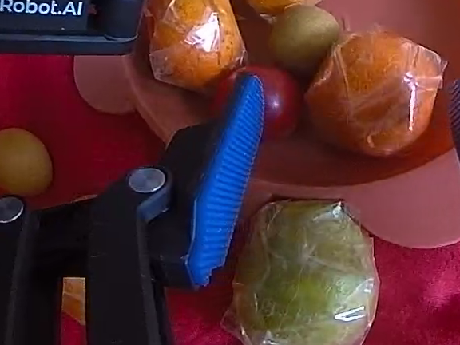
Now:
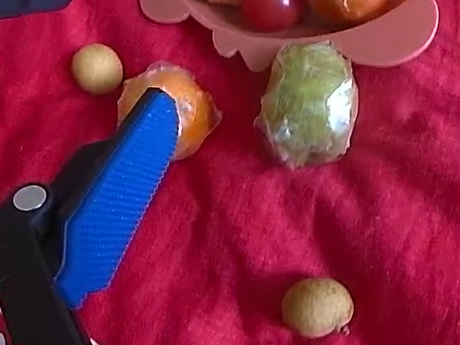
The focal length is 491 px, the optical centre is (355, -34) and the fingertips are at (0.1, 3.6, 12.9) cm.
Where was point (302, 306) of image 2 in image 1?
out of view
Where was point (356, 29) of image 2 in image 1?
[383, 185]
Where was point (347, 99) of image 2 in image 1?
[363, 305]
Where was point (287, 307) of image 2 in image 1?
out of view
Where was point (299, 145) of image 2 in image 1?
out of view
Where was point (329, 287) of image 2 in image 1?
out of view
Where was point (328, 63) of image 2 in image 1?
[338, 248]
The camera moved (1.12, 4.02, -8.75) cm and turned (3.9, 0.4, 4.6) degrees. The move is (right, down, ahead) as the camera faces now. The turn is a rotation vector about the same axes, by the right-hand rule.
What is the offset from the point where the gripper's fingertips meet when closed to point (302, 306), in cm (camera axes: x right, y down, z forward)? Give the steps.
Same point in image 1: out of view, so can't triangulate
Estimated depth ≈ 13.3 cm
Right of the camera ≈ -1.7 cm
Down from the camera ≈ 11.2 cm
From the fingertips = (right, down, depth) - fingertips = (-1.7, 11.2, 13.3) - (0.1, 3.6, 12.9) = (-1.8, 7.6, 0.4) cm
If I closed now, would that point be between the fingertips? no
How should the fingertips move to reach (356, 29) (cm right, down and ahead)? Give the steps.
Same point in image 1: (383, 185)
Lens distortion: large, but it has little effect on this depth
With the camera's turn undone = (383, 185) rotated by (-3.9, -0.4, -4.6) degrees = (400, 223)
Disparity in y = 223 - 29 = 194 px
Pixels from centre = 223 - (-34) = 257 px
Depth = (focal length · move down - pixels from centre · move ahead) / disparity = (491 · 4.02 - 257 · (-8.75)) / 194 = (1973.82 - (-2248.75)) / 194 = 4222.57 / 194 = 21.8 cm
Right of the camera = (x - centre x) · depth / focal length = (356 - 355) · 21.8 / 491 = 0.0 cm
Down from the camera = (y - centre y) · depth / focal length = (29 - (-34)) · 21.8 / 491 = 2.8 cm
From the fingertips = (right, down, depth) - fingertips = (0.0, 2.8, 21.8) - (0.1, 3.6, 12.9) = (-0.1, -0.8, 8.9) cm
If I closed now, would that point be between the fingertips? no
